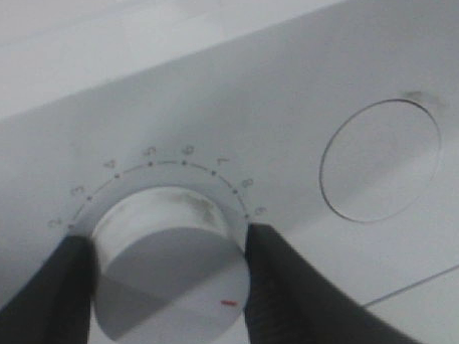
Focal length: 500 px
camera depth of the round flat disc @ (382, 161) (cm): 13.3
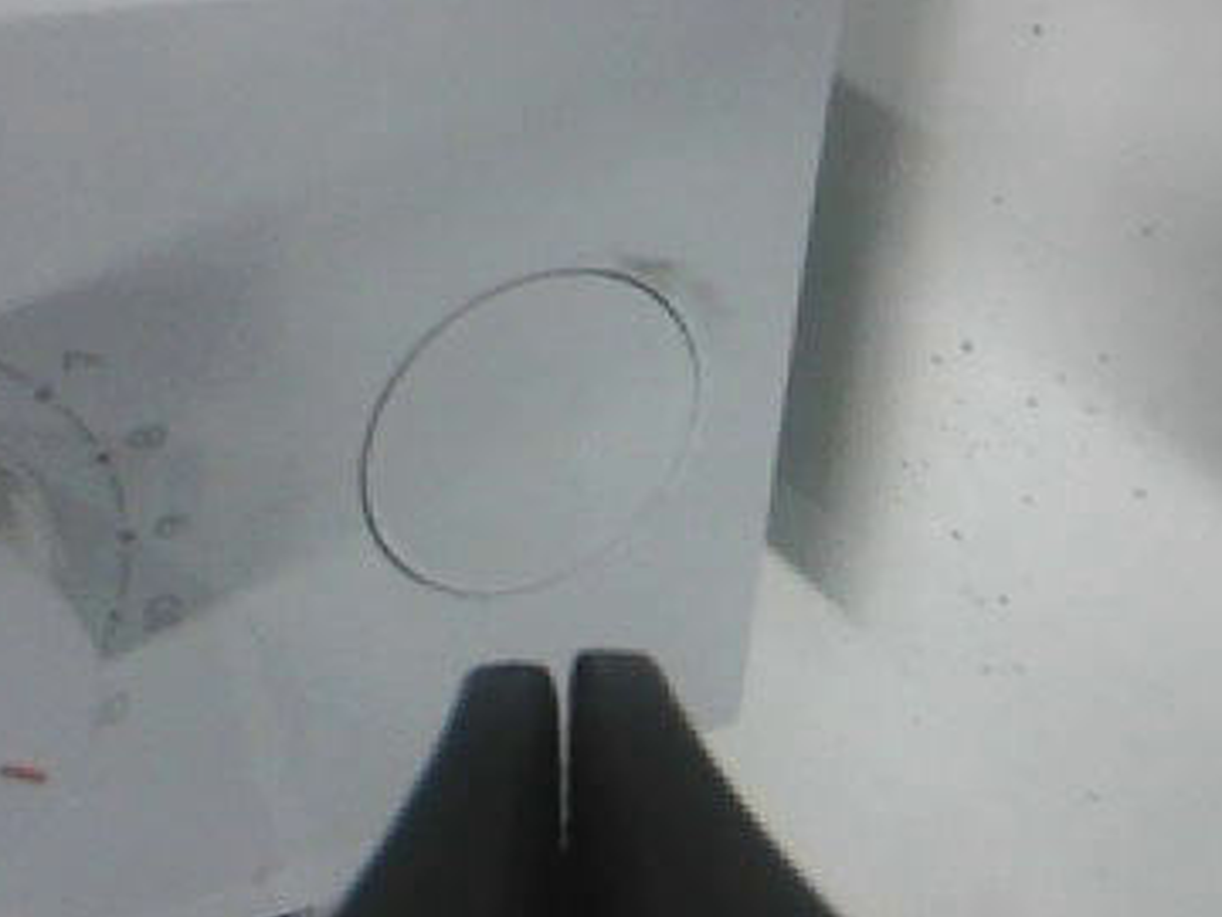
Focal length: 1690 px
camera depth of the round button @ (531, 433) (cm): 15.8
